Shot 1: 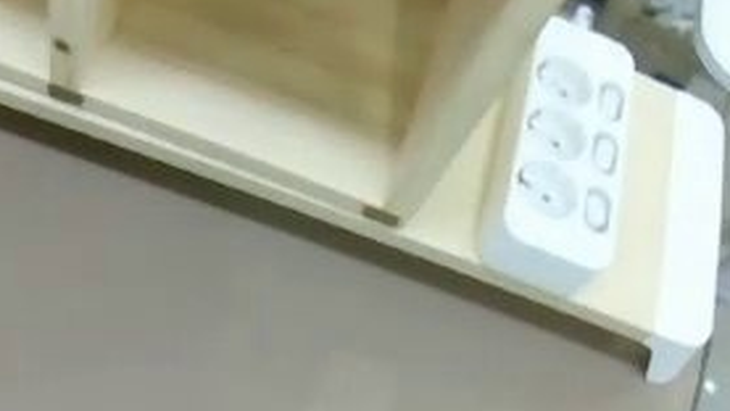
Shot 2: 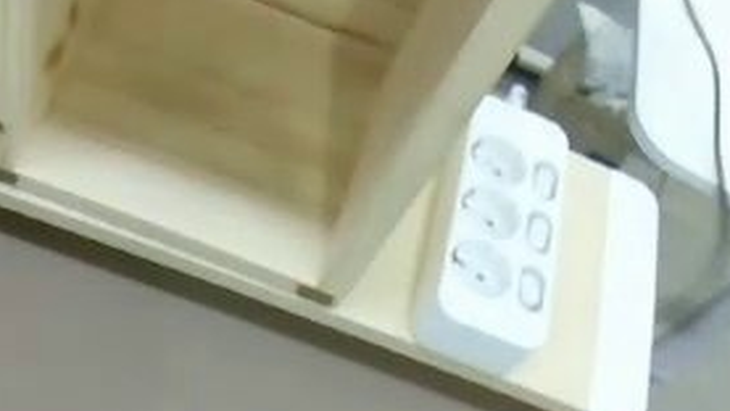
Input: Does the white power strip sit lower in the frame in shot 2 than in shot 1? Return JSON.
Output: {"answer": "yes"}
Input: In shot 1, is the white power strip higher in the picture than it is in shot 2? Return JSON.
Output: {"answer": "yes"}
